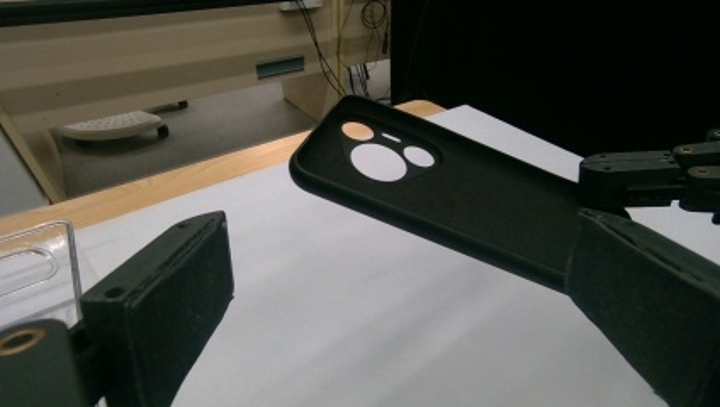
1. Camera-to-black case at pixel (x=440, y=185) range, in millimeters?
175
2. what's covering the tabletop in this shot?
A plain white sheet covers most of the wooden tabletop.
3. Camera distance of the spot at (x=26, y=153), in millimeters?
1153
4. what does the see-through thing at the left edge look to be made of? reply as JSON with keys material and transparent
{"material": "plastic", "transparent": true}
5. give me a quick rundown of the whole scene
A black phone case with camera cutouts is held up at an angle over a white-covered table, with dark gripper jaws in the foreground and part of another black gripper or mechanism at the right. A clear, transparent item sits at the left edge. Behind the table there's another desk with hanging cables, a grey floor and a light-coloured wheeled base.
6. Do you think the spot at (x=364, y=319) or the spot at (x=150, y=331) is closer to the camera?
spot at (x=150, y=331)
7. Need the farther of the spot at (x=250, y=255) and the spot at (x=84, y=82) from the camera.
spot at (x=84, y=82)
